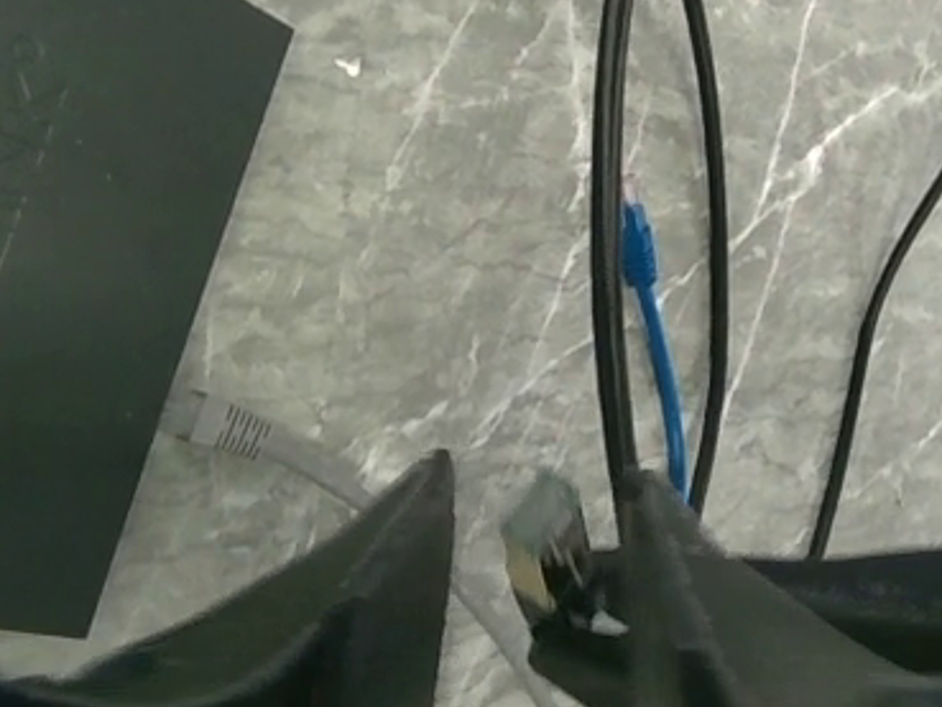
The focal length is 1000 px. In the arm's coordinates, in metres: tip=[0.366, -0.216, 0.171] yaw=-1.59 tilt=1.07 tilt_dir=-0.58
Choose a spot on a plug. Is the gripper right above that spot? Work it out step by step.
Plug: pixel (537, 547)
Where the gripper would land: (149, 414)
Offset right in the picture ≈ 0.000 m
Offset up in the picture ≈ -0.010 m
Picture right, in the arm's axes = (cos(yaw), sin(yaw)) = (cos(-1.59), sin(-1.59)) = (-0.019, -1.000)
Picture up, in the arm's axes = (-sin(yaw), cos(yaw)) = (1.000, -0.019)
Move = offset right · picture right + offset up · picture up = 0.000 · (-0.019, -1.000) + (-0.010) · (1.000, -0.019) = (-0.010, 0.000) m
Target = tip + move = (0.366, -0.216) + (-0.010, 0.000) = (0.356, -0.216) m
Length of the move = √((-0.010)² + 0.000²) = 0.010 m
Lined up (within 0.02 m)? 0.010 < 0.02, so yes
